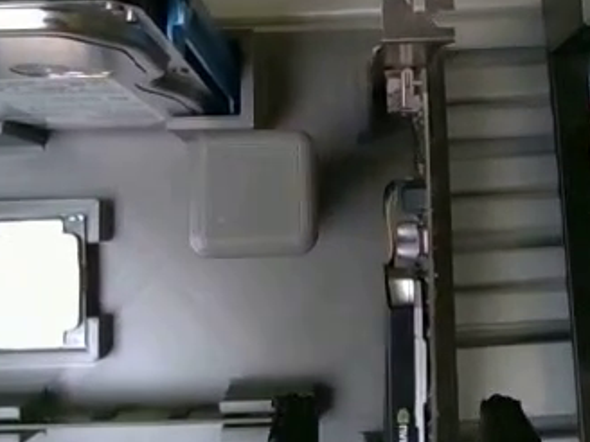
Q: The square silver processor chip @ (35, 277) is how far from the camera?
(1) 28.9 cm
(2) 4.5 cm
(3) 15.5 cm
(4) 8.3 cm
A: (1) 28.9 cm
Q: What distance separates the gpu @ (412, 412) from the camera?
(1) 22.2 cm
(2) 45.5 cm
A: (1) 22.2 cm
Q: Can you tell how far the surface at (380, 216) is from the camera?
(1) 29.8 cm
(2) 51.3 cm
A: (1) 29.8 cm
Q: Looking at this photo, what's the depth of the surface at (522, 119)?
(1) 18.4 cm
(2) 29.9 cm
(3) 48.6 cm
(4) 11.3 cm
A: (2) 29.9 cm
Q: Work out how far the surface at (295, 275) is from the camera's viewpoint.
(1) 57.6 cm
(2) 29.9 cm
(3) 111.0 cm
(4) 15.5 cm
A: (2) 29.9 cm
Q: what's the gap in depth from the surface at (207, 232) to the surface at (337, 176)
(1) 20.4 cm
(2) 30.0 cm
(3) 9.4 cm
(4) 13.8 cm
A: (4) 13.8 cm
